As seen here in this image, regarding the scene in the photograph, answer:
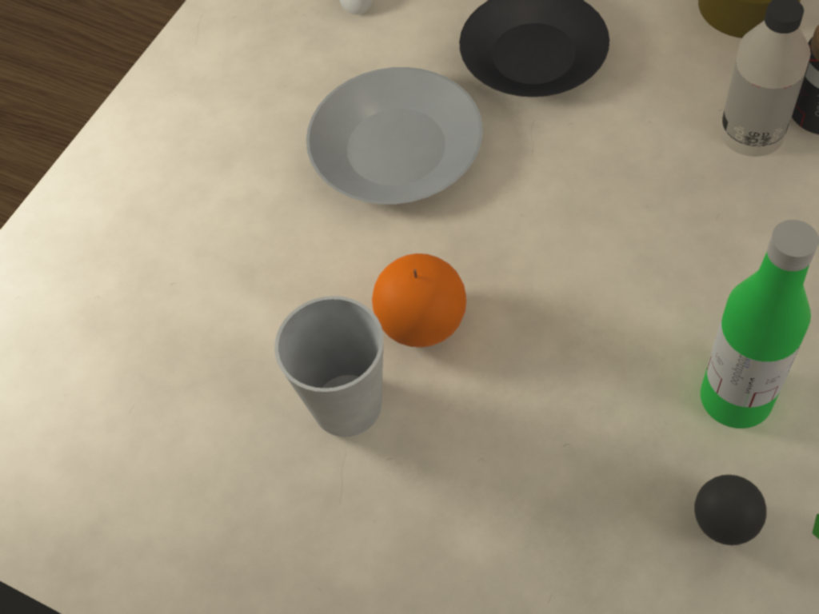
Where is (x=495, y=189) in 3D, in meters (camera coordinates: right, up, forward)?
(0.082, 0.113, 1.064)

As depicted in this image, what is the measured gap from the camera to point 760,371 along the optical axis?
83.0cm

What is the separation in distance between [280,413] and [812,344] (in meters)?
0.459

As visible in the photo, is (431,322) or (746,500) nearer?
(746,500)

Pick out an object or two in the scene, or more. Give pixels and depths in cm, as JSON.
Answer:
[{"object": "ball", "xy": [730, 509], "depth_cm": 82.7}]

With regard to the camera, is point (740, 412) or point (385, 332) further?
point (385, 332)

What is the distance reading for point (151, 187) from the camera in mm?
1100

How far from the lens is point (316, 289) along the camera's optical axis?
102.1 centimetres

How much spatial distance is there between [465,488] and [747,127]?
429 millimetres

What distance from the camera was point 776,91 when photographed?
98.1 centimetres

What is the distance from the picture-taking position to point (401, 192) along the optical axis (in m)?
1.058

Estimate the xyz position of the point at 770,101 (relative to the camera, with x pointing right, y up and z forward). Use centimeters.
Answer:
(32.2, 18.4, 99.2)

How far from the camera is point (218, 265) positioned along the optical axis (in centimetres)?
104.5

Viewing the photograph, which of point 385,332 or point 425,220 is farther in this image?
point 425,220

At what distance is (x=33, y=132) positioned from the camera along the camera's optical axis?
2.228 m

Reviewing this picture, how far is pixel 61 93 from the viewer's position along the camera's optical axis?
2276 millimetres

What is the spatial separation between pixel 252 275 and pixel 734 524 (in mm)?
480

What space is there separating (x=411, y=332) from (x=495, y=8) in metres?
0.417
